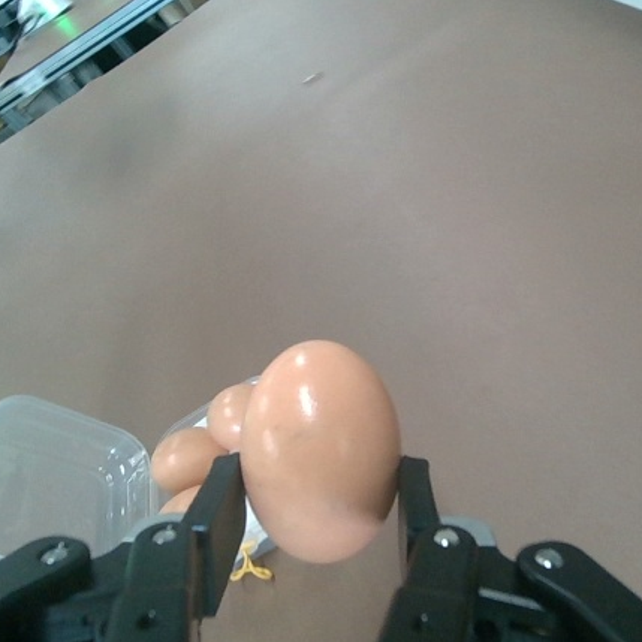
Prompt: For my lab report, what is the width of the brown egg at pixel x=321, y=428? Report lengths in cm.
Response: approx. 4.2 centimeters

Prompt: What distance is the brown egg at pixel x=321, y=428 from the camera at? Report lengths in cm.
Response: approx. 14.0 centimeters

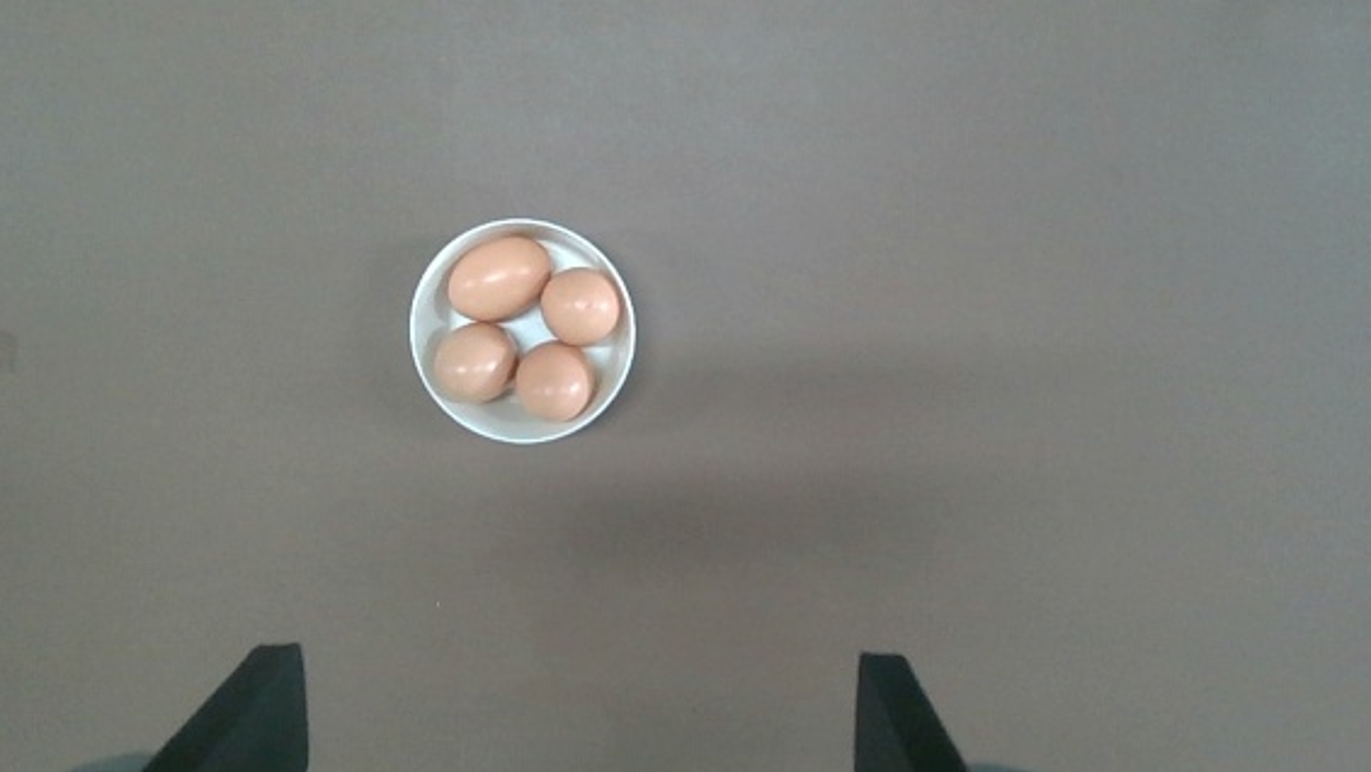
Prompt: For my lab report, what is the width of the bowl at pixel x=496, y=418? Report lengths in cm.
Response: approx. 12.1 centimeters

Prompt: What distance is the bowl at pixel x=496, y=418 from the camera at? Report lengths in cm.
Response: approx. 51.2 centimeters

